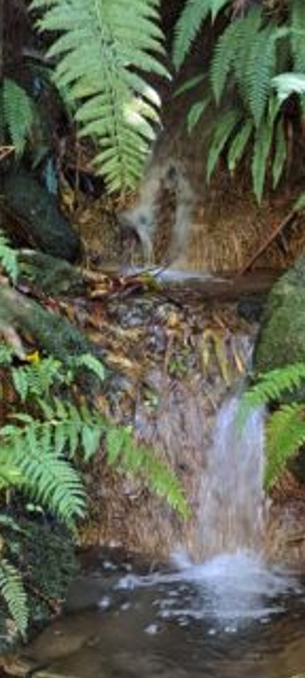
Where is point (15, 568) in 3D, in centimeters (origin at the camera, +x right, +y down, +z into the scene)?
(-52, 86, 377)

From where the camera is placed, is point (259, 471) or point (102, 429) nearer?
point (102, 429)

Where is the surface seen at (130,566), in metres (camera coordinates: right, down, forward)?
(-0.10, 0.99, 4.36)

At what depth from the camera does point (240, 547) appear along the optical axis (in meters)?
4.44

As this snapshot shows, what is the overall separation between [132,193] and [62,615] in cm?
318

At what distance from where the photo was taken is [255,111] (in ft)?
18.3

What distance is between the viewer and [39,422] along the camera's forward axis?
364 cm

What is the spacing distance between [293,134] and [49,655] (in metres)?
3.57

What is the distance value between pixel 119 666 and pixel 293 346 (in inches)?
59.0

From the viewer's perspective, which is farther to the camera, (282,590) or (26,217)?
(26,217)

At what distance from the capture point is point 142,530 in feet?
14.7

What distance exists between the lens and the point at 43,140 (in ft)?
19.3

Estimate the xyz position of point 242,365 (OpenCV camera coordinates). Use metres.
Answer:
(0.41, 0.12, 4.66)

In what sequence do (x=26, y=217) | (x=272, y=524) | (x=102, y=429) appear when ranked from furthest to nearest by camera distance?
(x=26, y=217) → (x=272, y=524) → (x=102, y=429)

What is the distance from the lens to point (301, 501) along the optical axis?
4.33 m

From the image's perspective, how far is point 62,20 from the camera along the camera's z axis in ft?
15.3

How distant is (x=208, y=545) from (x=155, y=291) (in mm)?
1412

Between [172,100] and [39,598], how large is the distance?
12.3 feet

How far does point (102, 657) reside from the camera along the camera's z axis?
3.62m

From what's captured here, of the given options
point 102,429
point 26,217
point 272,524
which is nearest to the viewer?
point 102,429

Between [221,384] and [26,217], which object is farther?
[26,217]

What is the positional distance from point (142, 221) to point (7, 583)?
138 inches

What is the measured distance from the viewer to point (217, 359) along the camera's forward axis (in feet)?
15.4
